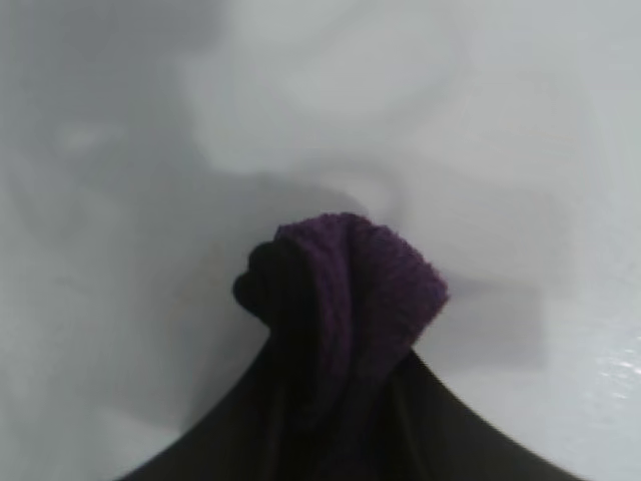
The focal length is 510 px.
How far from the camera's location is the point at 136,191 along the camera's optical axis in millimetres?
140

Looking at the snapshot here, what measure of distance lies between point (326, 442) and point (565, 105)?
9.9 cm

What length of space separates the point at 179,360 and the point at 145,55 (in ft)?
0.272

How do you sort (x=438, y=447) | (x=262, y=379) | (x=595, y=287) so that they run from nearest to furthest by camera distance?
(x=438, y=447), (x=262, y=379), (x=595, y=287)

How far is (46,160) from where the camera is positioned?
142 mm

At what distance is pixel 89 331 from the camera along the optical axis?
142 mm

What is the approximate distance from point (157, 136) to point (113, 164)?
0.014m

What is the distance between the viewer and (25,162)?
143mm

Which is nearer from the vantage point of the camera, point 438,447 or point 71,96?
point 438,447

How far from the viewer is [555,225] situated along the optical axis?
12.9 centimetres

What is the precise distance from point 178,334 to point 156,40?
0.261ft

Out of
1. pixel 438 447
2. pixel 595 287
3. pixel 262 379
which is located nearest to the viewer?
pixel 438 447

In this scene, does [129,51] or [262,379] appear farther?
[129,51]

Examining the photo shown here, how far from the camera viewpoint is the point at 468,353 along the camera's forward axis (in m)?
0.132

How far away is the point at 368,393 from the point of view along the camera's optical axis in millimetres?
93

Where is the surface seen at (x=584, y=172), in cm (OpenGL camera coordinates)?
(6.5, 1.4, -12.9)

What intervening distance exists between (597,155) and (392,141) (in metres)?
0.051

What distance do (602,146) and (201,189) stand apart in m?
0.103

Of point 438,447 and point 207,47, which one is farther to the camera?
point 207,47

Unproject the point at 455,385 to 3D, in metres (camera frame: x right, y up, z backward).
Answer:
(0.034, -0.040, -0.133)

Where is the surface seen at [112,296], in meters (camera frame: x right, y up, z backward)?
(-0.058, -0.018, -0.141)

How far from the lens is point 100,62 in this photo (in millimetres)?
141

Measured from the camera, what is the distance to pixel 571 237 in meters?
0.129
